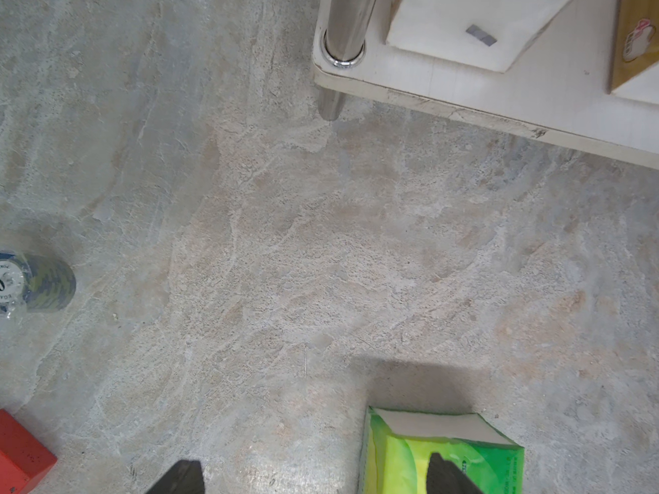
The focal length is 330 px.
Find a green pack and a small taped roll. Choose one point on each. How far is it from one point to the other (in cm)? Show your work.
Green pack: pixel (404, 437), depth ≈ 21.7 cm
Small taped roll: pixel (13, 279), depth ≈ 21.7 cm
Offset across the image ≈ 27.2 cm
Depth offset = 21.7 - 21.7 = 0.0 cm
Total distance = √(offset across the image² + depth offset²) = √(27.2² + 0.0²) = 27.2 cm
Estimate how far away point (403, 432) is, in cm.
22.3
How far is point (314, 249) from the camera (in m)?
0.276
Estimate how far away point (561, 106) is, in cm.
22.8
